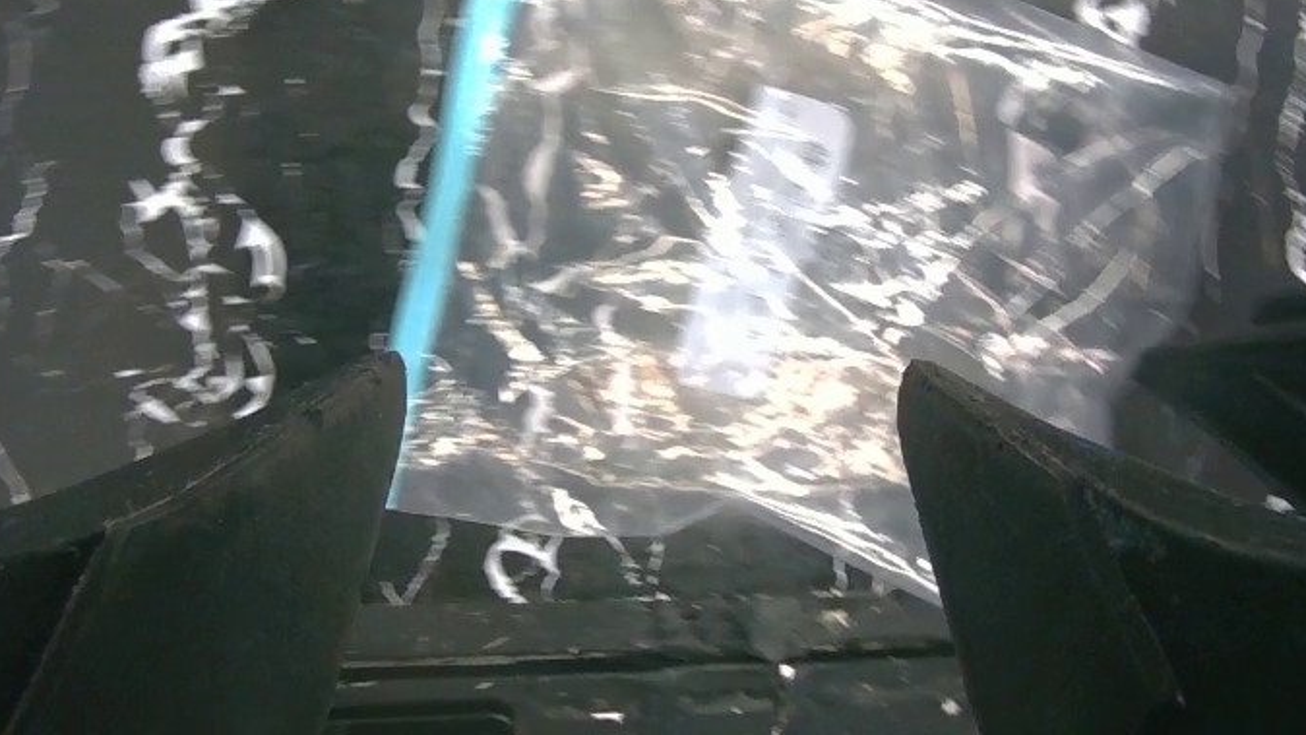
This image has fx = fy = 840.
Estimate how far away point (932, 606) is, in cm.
35.8
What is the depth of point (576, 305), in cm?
32.1
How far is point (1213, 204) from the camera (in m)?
0.35
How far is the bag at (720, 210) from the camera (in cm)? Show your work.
Actual size ~ 31.2 cm
Opposite edges: (437, 146), (1175, 315)
Size in the image = sqrt((1175 - 437)**2 + (315 - 146)**2) = 757 px
Depth = focal length * actual size / size in the image = 840 * 31.2 / 757 = 34.6 cm
